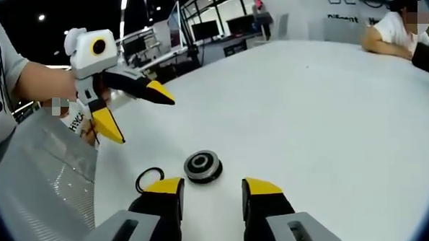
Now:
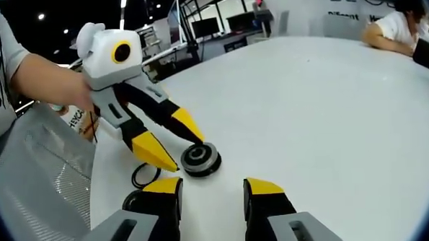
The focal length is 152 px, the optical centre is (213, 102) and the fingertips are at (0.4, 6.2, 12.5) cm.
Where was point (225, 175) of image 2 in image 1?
[226, 182]
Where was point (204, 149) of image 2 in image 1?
[206, 157]
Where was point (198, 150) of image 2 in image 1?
[201, 158]
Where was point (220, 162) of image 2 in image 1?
[221, 170]
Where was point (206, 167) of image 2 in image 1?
[208, 174]
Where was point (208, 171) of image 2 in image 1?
[210, 178]
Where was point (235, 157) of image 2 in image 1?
[236, 161]
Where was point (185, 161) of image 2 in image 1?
[188, 169]
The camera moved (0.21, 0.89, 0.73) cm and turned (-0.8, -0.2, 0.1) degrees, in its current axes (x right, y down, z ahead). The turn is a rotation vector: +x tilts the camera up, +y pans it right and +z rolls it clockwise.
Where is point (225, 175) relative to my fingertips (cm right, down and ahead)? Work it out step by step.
Same point in image 1: (226, 182)
Lens distortion: too large to triangulate
Depth ≈ 14.6 cm
Right of the camera ≈ 1.2 cm
Down from the camera ≈ 7.6 cm
Offset = (right, down, depth) - fingertips = (1.2, 7.6, 14.6) - (0.4, 6.2, 12.5) = (0.8, 1.4, 2.1) cm
Is that point where the fingertips would close? no
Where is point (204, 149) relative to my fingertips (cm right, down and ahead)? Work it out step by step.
Same point in image 1: (206, 157)
Lens distortion: small
Corrected for the turn = (206, 157) rotated by (0.8, 0.2, -0.1) degrees = (207, 155)
Parallax in y = 155 - 149 = 6 px, too small to triangulate
Depth ≈ 15.9 cm
Right of the camera ≈ -1.0 cm
Down from the camera ≈ 5.1 cm
Offset = (right, down, depth) - fingertips = (-1.0, 5.1, 15.9) - (0.4, 6.2, 12.5) = (-1.4, -1.1, 3.4) cm
Is that point where the fingertips would close? no
